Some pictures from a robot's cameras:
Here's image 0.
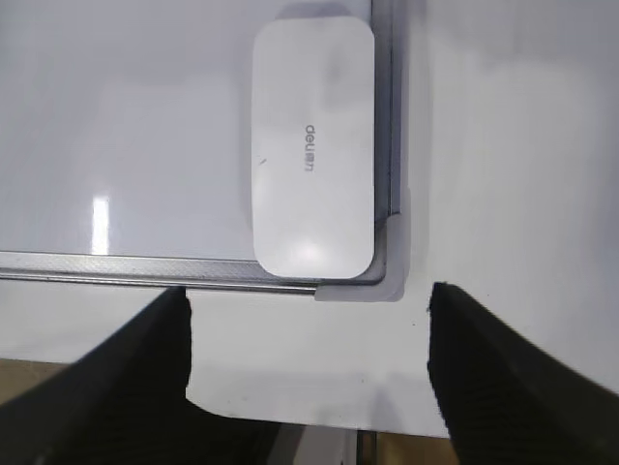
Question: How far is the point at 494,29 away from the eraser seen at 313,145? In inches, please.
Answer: 4.8

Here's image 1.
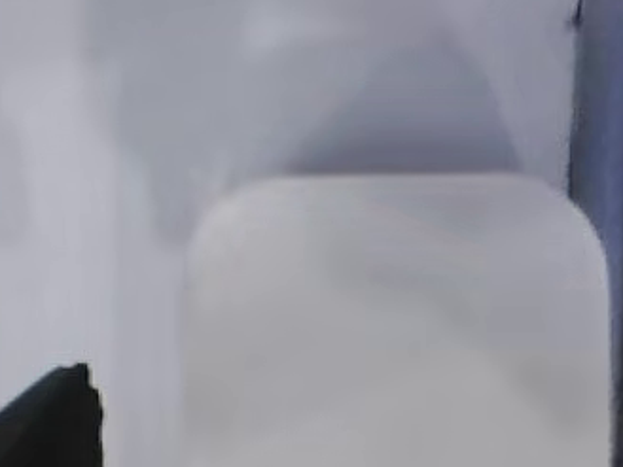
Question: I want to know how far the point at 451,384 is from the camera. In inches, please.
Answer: 5.5

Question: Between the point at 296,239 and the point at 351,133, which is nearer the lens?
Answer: point at 296,239

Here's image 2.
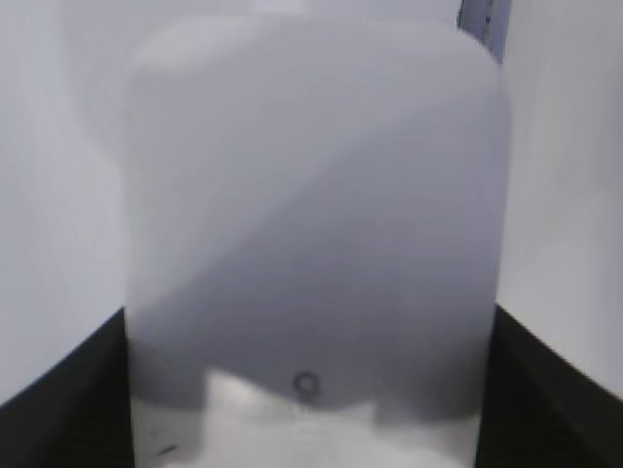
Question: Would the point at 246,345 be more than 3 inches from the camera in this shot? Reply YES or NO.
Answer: YES

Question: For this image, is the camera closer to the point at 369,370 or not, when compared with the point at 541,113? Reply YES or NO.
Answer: YES

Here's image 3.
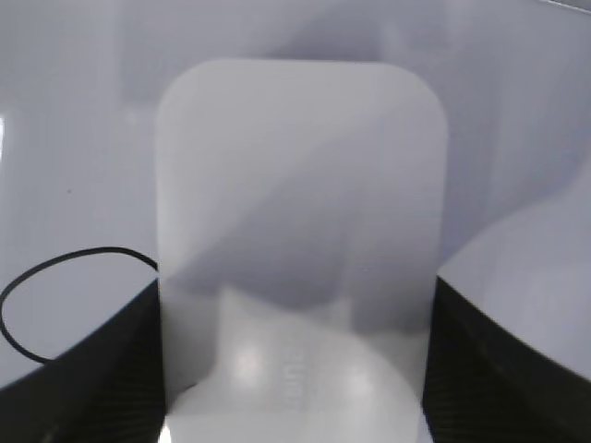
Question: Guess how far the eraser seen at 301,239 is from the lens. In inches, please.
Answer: 4.0

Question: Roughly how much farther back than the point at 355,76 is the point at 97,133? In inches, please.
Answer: 1.5

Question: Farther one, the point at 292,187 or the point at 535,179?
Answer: point at 535,179

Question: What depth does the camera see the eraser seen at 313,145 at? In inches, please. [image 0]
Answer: 9.3

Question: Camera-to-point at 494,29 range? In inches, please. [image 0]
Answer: 10.3

